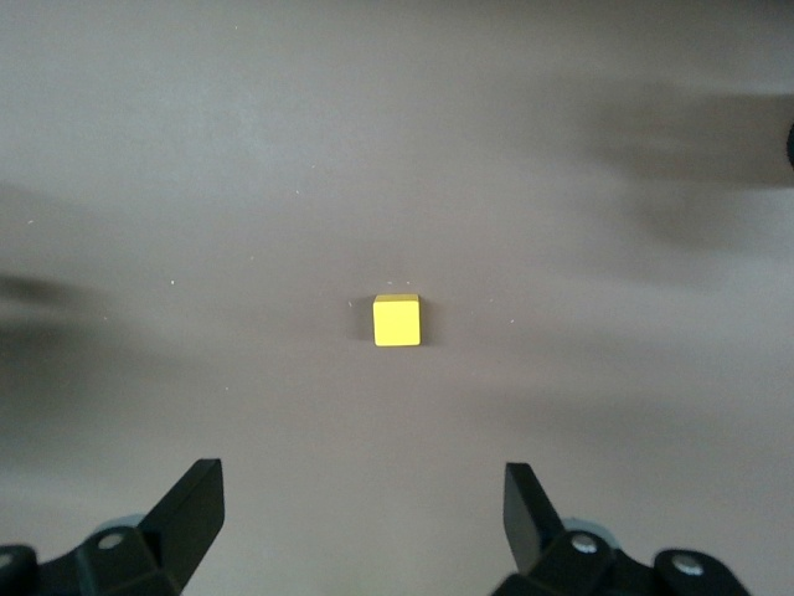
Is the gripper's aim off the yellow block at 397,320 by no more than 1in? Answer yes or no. yes
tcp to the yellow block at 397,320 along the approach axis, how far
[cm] about 36.0cm
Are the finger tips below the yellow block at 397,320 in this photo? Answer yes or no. yes
